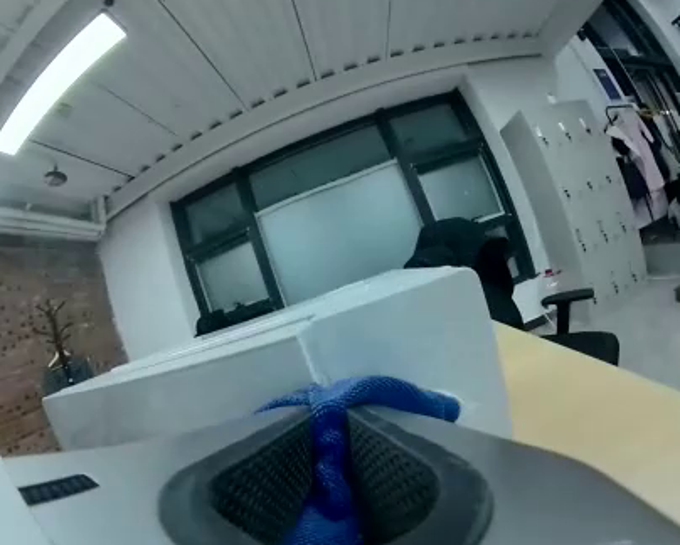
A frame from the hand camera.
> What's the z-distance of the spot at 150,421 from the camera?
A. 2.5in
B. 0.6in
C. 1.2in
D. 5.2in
D. 5.2in
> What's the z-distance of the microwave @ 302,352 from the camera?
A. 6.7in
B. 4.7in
B. 4.7in
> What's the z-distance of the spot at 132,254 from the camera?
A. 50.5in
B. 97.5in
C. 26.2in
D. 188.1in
B. 97.5in
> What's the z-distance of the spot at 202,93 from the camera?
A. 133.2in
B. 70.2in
B. 70.2in
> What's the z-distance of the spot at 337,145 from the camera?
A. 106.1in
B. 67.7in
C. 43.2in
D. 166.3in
A. 106.1in
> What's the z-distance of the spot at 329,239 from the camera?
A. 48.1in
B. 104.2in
B. 104.2in
